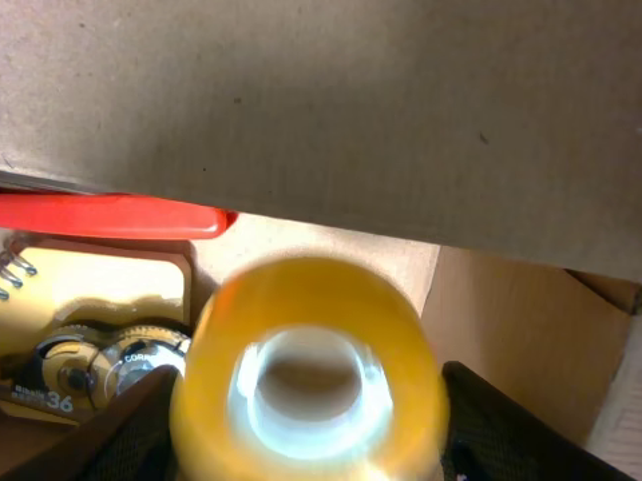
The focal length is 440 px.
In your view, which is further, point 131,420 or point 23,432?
point 23,432

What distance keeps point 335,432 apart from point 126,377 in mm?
110

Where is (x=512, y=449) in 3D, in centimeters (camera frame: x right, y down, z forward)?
(2.8, 3.0, 6.3)

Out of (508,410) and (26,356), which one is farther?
(26,356)

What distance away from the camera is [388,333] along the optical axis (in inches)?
3.07

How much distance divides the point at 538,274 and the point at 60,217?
0.476ft

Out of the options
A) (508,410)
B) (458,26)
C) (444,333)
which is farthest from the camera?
(444,333)

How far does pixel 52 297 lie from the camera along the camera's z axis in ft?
0.524

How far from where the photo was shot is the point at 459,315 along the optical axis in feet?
0.425

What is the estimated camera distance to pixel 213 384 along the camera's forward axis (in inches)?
2.94

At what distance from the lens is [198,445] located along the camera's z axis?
0.074 meters

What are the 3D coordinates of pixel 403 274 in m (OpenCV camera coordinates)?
(0.031, 0.013, 0.163)

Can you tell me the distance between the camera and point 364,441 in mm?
77

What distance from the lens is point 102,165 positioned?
0.060m

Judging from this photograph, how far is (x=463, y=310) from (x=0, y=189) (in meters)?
0.163

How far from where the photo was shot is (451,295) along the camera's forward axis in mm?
138

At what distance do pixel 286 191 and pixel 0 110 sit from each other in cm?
4.2

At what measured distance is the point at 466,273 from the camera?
0.420 feet

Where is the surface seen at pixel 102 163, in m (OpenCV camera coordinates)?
(-0.031, -0.011, 0.060)

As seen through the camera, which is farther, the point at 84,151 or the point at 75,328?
the point at 75,328

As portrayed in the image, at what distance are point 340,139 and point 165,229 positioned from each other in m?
0.104

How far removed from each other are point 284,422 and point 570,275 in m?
0.057

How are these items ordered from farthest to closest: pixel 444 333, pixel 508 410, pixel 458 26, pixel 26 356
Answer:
pixel 26 356, pixel 444 333, pixel 508 410, pixel 458 26
